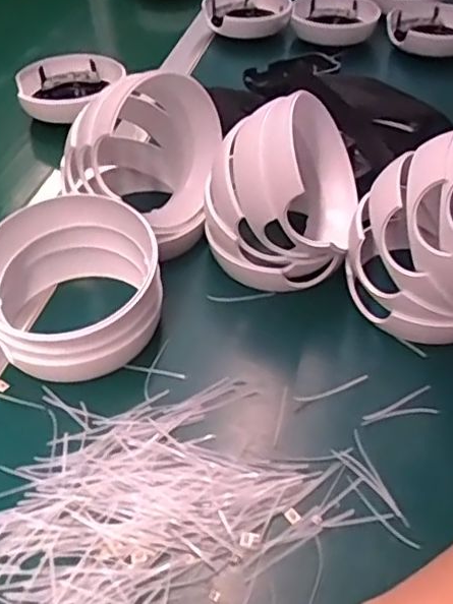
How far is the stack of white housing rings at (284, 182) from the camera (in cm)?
46.1
